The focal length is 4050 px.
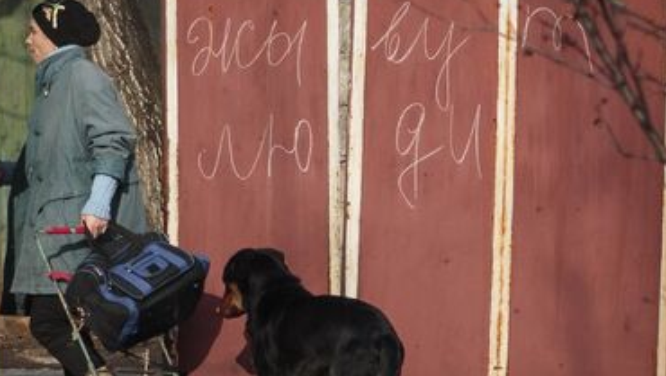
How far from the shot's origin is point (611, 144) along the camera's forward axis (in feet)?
59.8

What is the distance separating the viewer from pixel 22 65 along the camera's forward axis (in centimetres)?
3042

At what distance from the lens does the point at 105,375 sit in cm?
1700

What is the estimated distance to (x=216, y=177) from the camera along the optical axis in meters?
17.4

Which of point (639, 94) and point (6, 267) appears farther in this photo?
point (6, 267)

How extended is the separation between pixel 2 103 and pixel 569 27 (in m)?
12.7

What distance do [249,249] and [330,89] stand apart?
1034mm

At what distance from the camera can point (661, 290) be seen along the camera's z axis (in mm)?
18510

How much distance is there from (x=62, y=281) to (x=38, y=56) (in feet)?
3.86

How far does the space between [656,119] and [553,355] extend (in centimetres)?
117

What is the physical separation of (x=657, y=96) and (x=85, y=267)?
11.1 feet

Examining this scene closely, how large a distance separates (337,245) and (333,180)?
311 mm

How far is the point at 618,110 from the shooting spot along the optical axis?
1822 cm

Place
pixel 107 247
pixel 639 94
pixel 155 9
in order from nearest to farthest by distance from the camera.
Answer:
pixel 639 94, pixel 107 247, pixel 155 9

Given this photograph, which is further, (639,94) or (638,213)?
(638,213)

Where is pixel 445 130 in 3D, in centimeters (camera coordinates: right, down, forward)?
(50, -26, 1796)

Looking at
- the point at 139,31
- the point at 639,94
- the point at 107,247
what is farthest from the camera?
the point at 139,31

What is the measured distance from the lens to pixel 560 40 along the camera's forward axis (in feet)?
59.3

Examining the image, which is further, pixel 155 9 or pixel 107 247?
pixel 155 9

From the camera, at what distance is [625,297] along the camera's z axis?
60.4ft

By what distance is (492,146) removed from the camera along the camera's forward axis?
18.1 metres

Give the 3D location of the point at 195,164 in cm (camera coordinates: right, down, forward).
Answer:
(-59, -10, 1735)

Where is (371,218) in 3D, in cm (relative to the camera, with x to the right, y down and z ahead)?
(17, 13, 1780)
